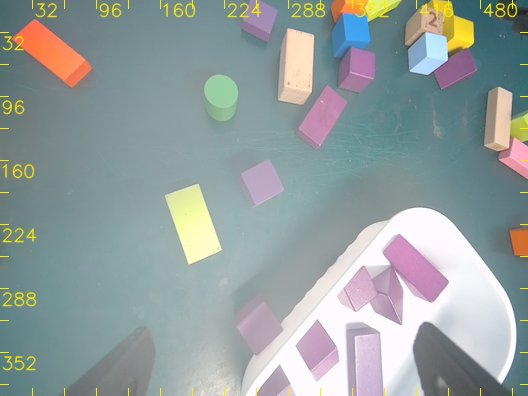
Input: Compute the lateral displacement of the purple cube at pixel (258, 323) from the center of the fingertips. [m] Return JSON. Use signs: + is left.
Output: {"left_m": 0.020}
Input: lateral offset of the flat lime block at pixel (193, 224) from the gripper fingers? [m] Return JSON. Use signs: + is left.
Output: {"left_m": 0.077}
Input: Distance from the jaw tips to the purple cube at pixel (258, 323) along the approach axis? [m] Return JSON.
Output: {"value_m": 0.080}
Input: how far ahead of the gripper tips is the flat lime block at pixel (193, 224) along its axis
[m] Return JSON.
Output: {"value_m": 0.123}
